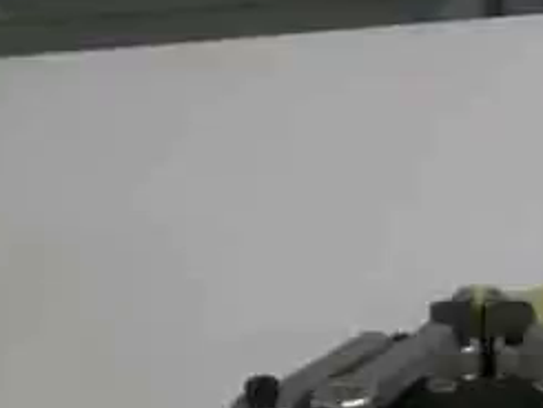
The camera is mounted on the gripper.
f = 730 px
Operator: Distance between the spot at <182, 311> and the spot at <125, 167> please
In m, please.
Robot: roughly 0.093 m
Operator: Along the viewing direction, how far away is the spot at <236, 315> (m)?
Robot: roughly 0.244 m
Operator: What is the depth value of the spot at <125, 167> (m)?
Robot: roughly 0.322 m
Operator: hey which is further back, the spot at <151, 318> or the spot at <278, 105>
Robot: the spot at <278, 105>
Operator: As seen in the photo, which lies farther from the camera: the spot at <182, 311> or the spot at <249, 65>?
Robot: the spot at <249, 65>
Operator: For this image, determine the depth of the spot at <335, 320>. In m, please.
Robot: roughly 0.236 m
